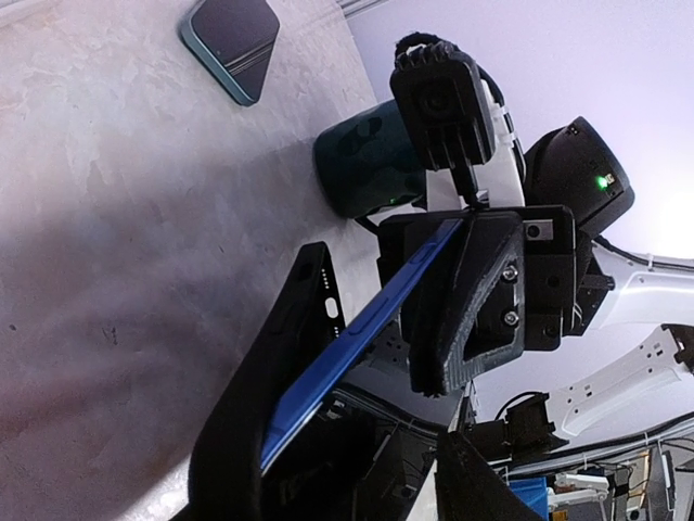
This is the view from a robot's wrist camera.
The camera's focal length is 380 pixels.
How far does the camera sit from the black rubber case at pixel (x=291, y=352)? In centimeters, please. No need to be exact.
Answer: That's 8 cm.
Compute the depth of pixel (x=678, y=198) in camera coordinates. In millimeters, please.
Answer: Roughly 508 mm.
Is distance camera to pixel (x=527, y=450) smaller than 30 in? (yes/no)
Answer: yes
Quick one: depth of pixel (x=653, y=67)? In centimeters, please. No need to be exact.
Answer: The camera is 48 cm from pixel (x=653, y=67).
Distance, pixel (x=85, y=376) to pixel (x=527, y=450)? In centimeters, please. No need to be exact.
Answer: Close to 54 cm.
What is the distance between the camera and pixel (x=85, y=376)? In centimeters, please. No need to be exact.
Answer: 10 cm.
